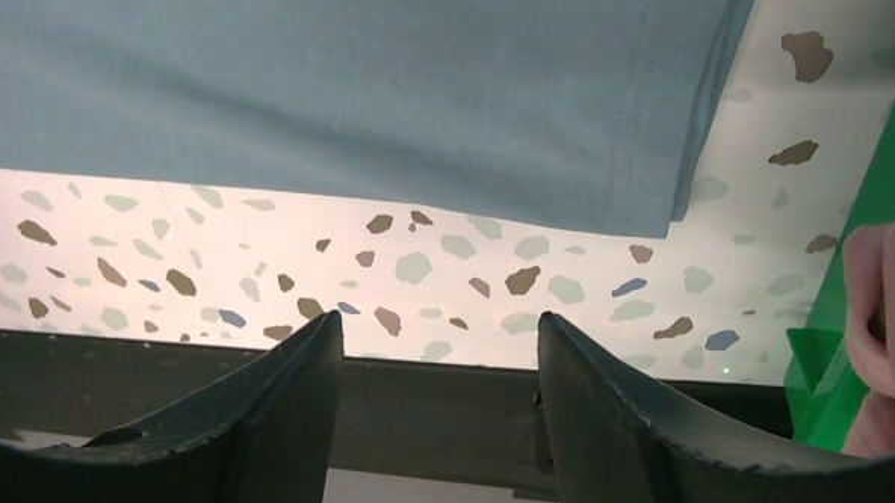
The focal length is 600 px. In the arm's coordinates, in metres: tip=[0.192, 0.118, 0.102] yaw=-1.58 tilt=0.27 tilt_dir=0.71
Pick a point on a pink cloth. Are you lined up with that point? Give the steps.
Pink cloth: pixel (877, 253)
Spot straight below the gripper: (487, 141)
Error right in the picture ≈ 0.097 m
Error up in the picture ≈ 0.025 m (measured parallel to the ground, though from here the point appears below the landing spot)
Picture right, in the arm's axes = (cos(yaw), sin(yaw)) = (cos(-1.58), sin(-1.58)) = (-0.009, -1.000)
Picture up, in the arm's axes = (-sin(yaw), cos(yaw)) = (1.000, -0.009)
Move = error right × picture right + error up × picture up = 0.097 × (-0.009, -1.000) + 0.025 × (1.000, -0.009) = (0.024, -0.097) m
New position = tip + move = (0.192, 0.118) + (0.024, -0.097) = (0.216, 0.021) m
Length of the move = √(0.024² + (-0.097)²) = 0.100 m
Lined up (within 0.02 m)? 0.100 ≥ 0.02, so no
